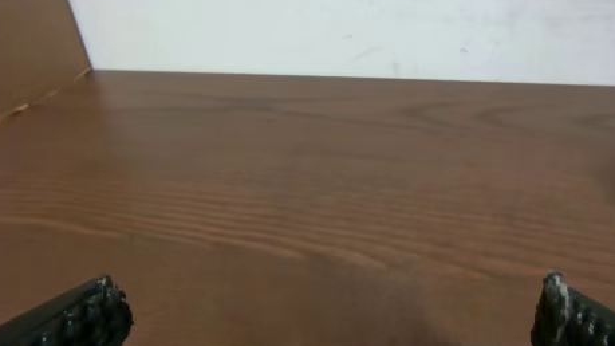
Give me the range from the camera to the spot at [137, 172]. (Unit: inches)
17.6 inches
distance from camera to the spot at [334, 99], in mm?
556 millimeters
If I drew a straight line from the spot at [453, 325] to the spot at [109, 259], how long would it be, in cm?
25.7 centimeters
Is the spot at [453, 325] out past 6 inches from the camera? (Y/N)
Y
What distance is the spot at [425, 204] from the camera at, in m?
0.371 meters
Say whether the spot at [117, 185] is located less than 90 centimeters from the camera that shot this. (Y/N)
Y
